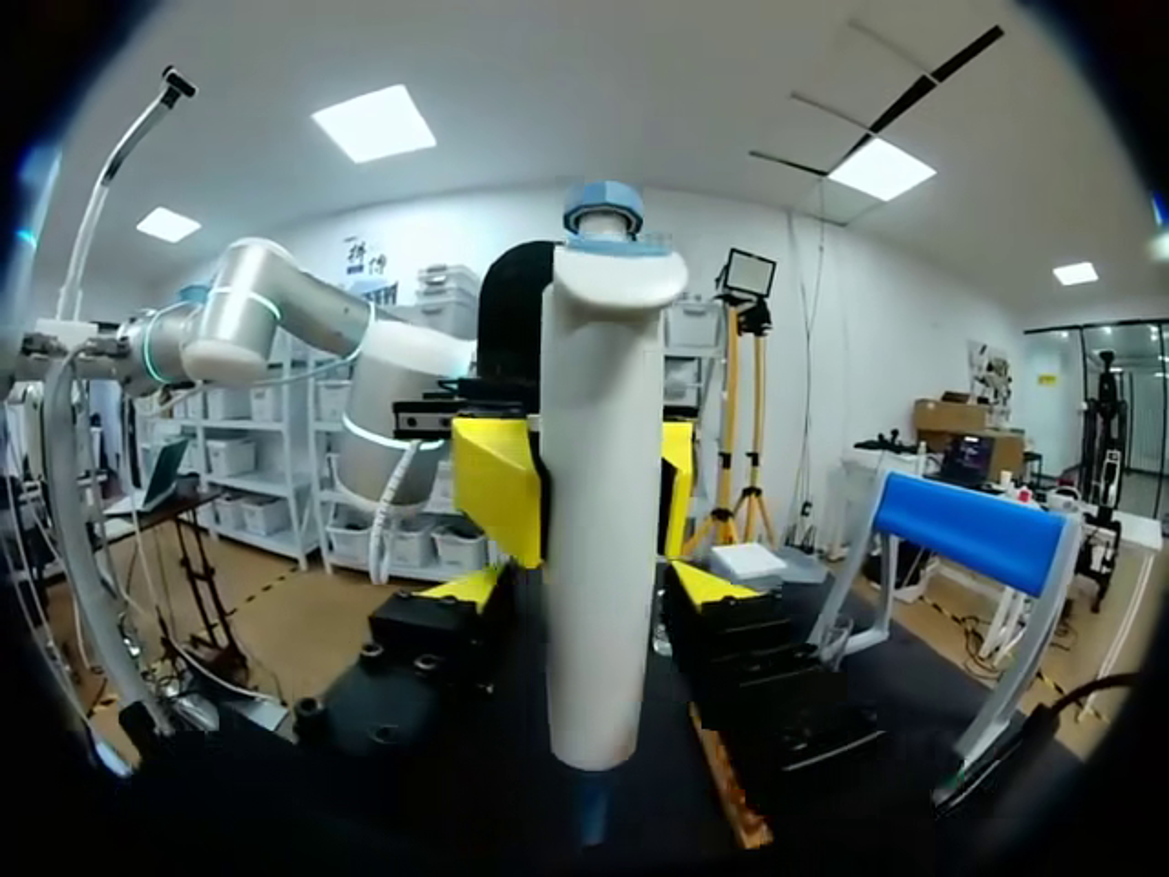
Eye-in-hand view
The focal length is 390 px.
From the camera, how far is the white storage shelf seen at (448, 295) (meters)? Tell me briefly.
Its depth is about 1.828 meters.
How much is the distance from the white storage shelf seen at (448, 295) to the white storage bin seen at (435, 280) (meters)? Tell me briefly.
That's roughly 0.122 meters.
